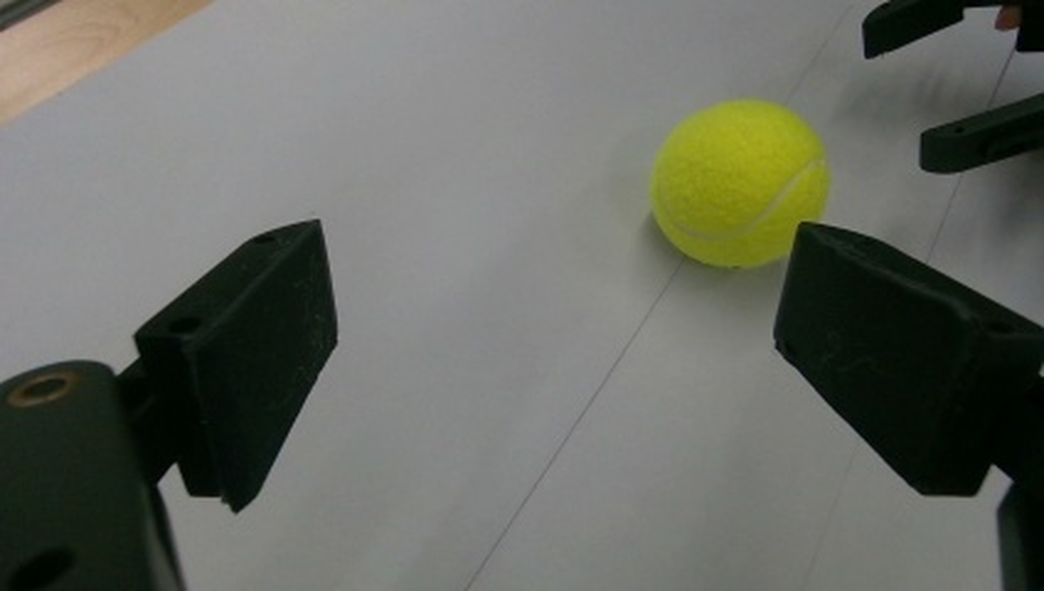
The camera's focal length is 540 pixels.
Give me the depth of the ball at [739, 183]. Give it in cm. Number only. 18.8
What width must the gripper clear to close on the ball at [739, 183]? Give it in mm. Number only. 64
